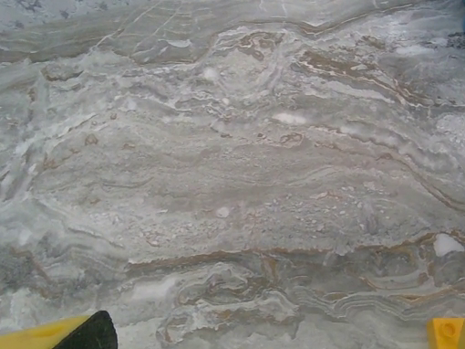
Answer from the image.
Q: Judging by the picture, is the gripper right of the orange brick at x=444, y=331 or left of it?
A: left
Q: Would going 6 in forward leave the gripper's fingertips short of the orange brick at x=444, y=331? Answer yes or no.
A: no
